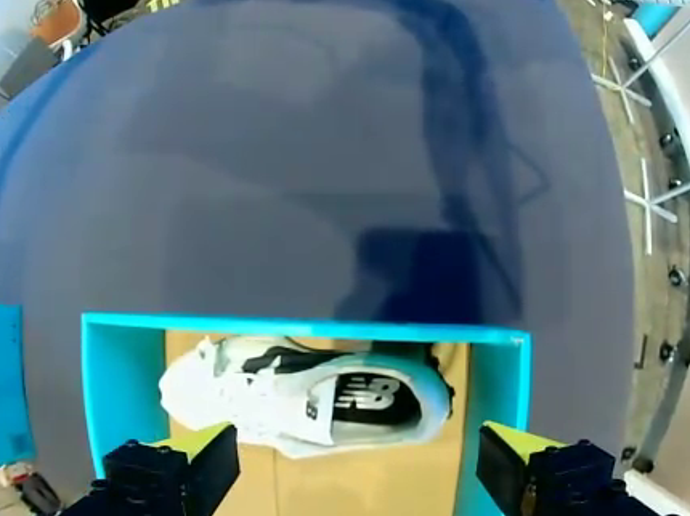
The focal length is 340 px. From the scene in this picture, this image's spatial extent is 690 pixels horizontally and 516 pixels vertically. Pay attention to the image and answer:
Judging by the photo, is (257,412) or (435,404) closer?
(435,404)

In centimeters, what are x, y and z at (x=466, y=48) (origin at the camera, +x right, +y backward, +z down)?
(16.8, -40.2, -30.9)

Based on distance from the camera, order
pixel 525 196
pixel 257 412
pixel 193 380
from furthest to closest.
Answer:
pixel 525 196 > pixel 193 380 > pixel 257 412

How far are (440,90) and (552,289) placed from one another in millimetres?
282

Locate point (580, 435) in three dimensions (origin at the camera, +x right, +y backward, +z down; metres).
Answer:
(0.284, -0.294, 0.205)

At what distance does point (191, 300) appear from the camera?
1.240ft

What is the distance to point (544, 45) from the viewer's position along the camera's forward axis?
1.289ft

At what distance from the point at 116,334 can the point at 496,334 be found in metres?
0.341

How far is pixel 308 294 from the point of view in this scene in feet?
1.188

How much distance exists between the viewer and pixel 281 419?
0.242 m

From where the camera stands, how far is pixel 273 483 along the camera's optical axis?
323 mm

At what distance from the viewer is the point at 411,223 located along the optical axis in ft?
1.192

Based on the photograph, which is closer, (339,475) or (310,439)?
(310,439)

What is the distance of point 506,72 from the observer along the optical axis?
0.388 metres

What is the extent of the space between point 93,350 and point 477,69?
1.831 ft

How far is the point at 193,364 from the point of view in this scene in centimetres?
28.6

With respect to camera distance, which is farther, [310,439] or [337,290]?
[337,290]

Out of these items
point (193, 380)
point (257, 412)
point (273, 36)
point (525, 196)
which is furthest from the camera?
point (273, 36)

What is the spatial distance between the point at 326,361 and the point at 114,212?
0.392 meters

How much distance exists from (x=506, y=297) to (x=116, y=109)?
673 millimetres

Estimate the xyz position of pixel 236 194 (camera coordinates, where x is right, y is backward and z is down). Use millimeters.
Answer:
(-131, -395, -79)

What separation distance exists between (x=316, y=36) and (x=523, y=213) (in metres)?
0.384

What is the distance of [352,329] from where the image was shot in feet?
0.694
